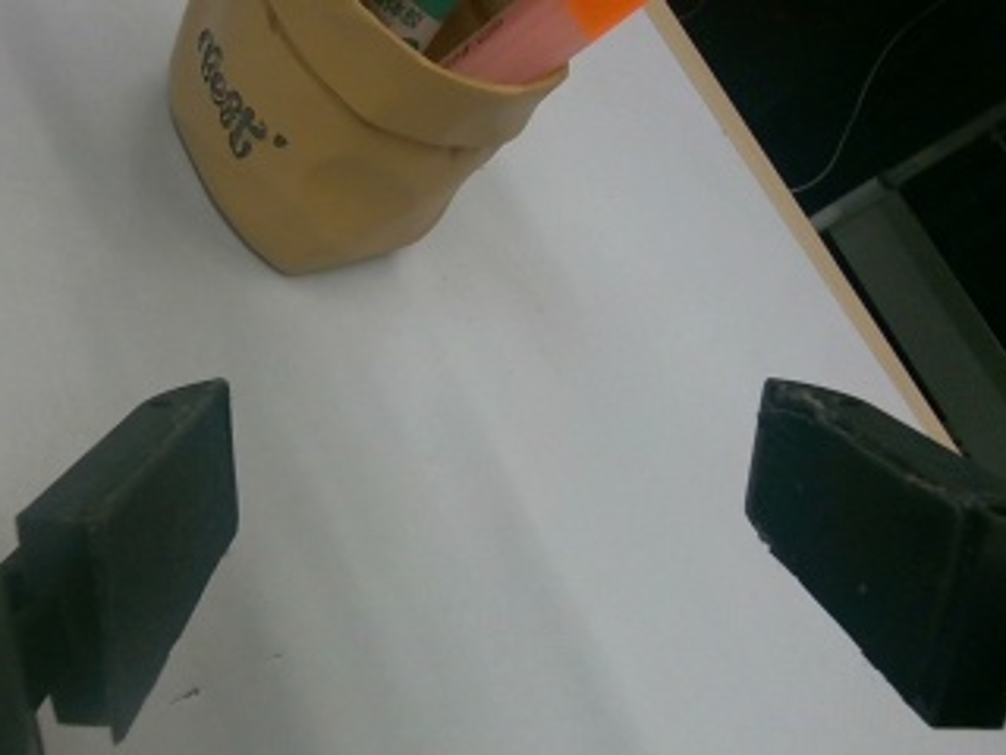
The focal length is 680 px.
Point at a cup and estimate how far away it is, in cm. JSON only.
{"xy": [315, 133], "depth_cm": 14.4}
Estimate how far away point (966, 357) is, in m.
1.47
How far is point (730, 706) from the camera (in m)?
0.20
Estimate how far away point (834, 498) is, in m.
0.08
